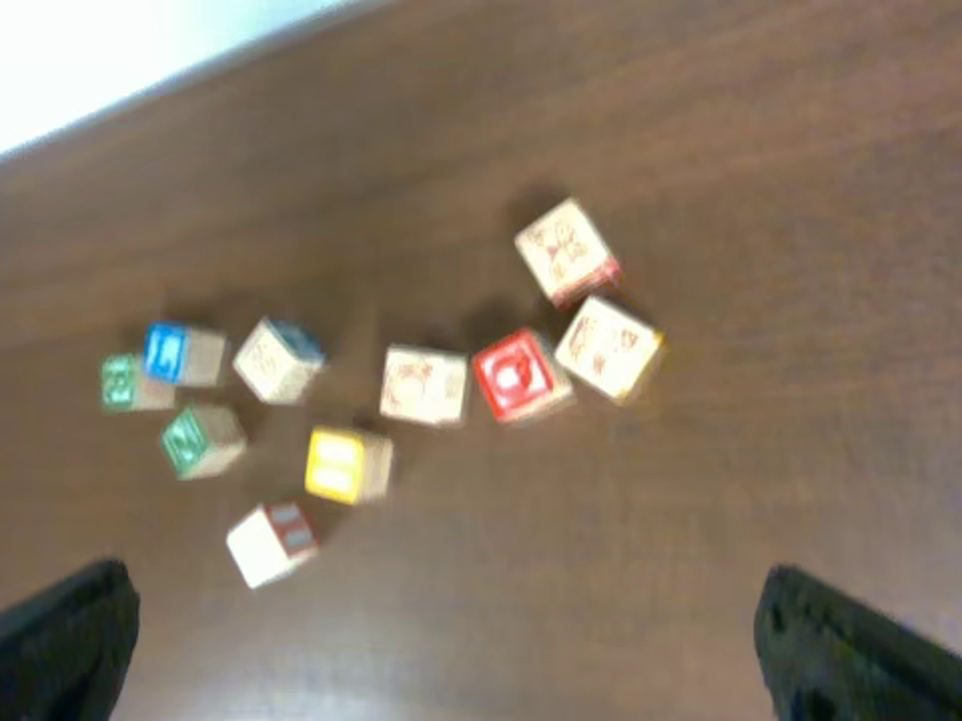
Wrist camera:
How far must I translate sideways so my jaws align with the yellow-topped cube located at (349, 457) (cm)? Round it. 5 centimeters left
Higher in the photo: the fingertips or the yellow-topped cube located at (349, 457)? the yellow-topped cube located at (349, 457)
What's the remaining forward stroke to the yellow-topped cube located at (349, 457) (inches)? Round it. 8 inches
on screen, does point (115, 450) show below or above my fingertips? above
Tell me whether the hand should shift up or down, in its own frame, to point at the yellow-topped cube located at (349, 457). down
